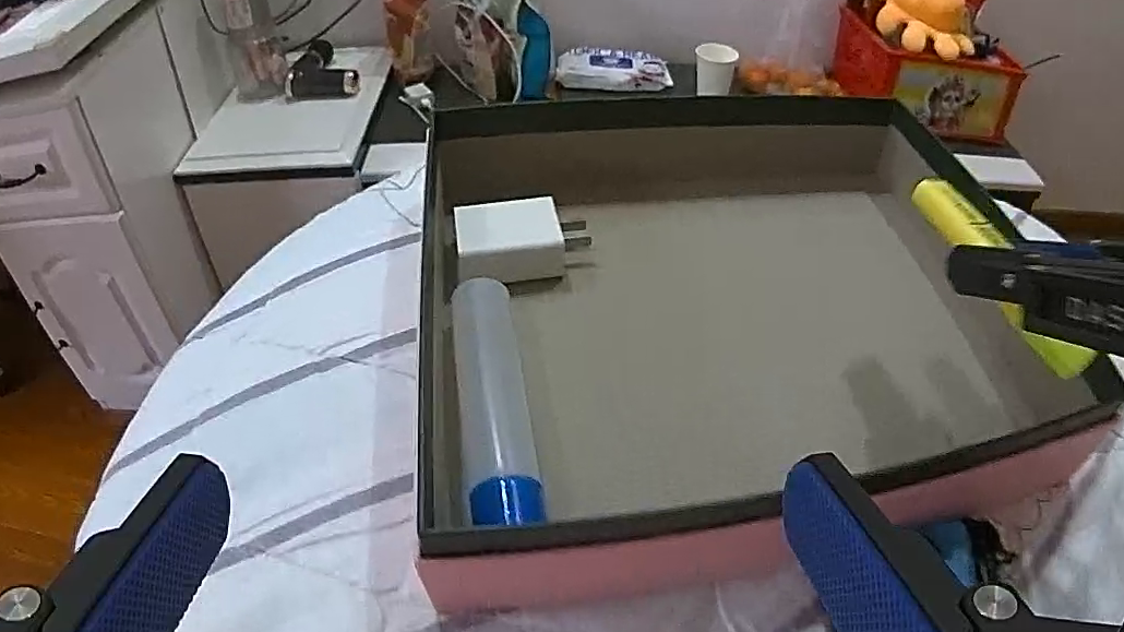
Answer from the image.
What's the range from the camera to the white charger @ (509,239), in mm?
Roughly 311 mm.
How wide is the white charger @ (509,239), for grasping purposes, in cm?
Roughly 4.2 cm.
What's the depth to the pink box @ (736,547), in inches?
Roughly 7.4 in.
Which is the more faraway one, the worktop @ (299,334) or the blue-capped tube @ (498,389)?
The worktop.
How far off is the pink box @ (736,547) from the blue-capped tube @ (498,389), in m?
Roughly 0.104 m.
